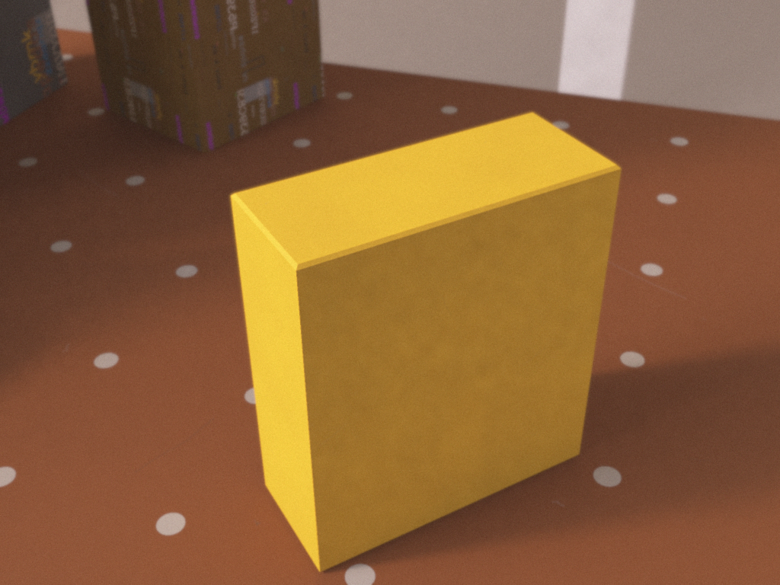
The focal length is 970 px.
What's the depth to the box near (x=423, y=325)? A rough figure will do. Use a full sentence.
In camera coordinates, the box near (x=423, y=325) has a depth of 21 centimetres.
Am I right that pixel (x=727, y=52) is closer to the camera than pixel (x=246, y=219), or not? (yes/no)
No
Relative to pixel (x=335, y=93), how far back does pixel (x=637, y=82) sit? A rough figure will do. Use a full sentence.
The additional distance from the camera to pixel (x=637, y=82), beyond pixel (x=335, y=93), is 185 centimetres.
How far from the camera would you say pixel (x=316, y=443) is? A rough figure will do. Use a full sentence.
As far as I can tell, pixel (x=316, y=443) is 22 centimetres from the camera.
In the actual world, pixel (x=637, y=82) is how far from the box near (x=423, y=325)? A rough figure will do. Use a full sentence.
The direct distance between pixel (x=637, y=82) and the box near (x=423, y=325) works out to 225 centimetres.
Based on this photo, what's the distance between pixel (x=246, y=219) and pixel (x=534, y=198)? A rough figure will do. Tell me briefly.
The 3D distance between pixel (x=246, y=219) and pixel (x=534, y=198) comes to 6 centimetres.
Which is the more faraway one, pixel (x=762, y=554) or pixel (x=534, y=198)? Use a full sentence.
Of the two, pixel (x=762, y=554) and pixel (x=534, y=198), the farther is pixel (x=762, y=554).
